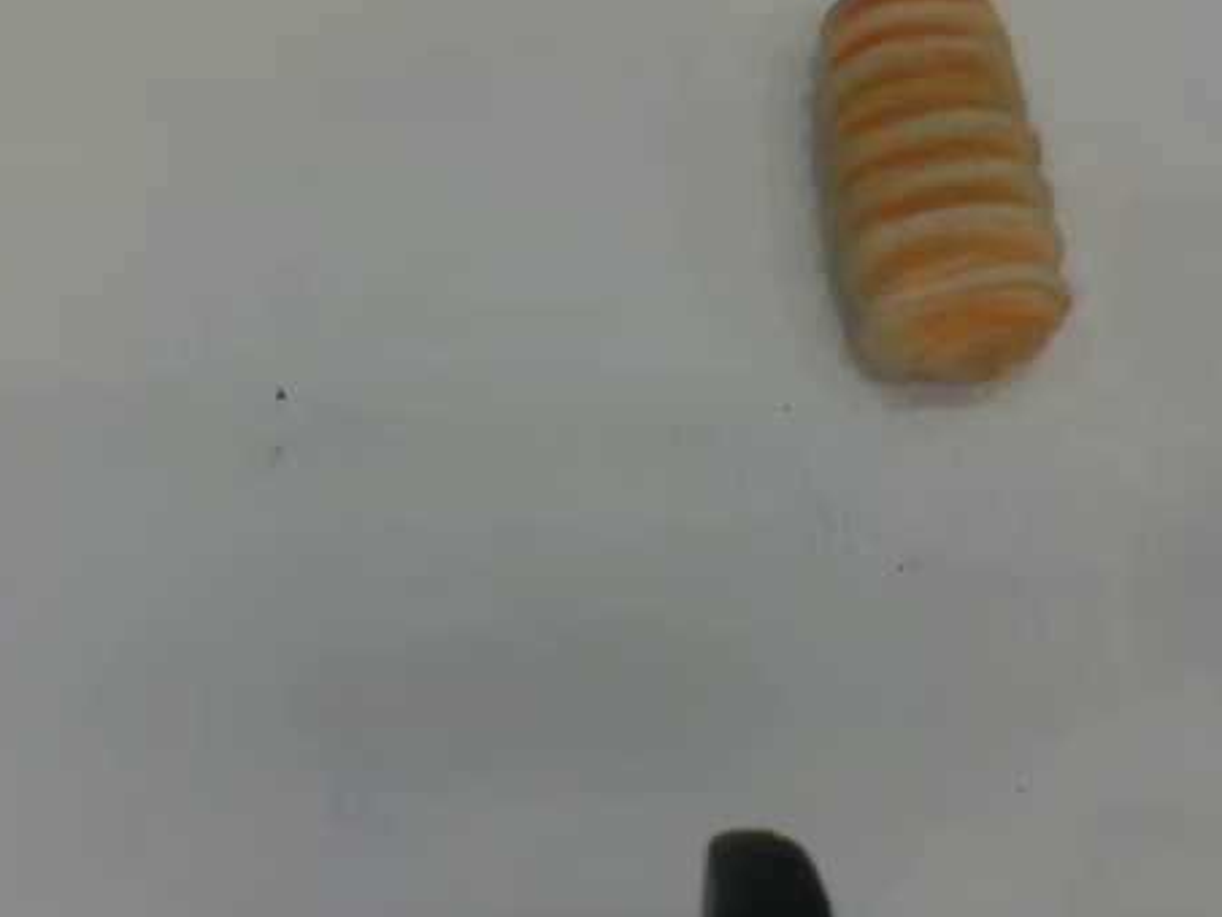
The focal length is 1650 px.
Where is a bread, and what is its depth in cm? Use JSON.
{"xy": [934, 187], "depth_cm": 49.3}
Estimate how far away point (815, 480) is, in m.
0.49
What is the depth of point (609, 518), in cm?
49.1
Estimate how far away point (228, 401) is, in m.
0.52
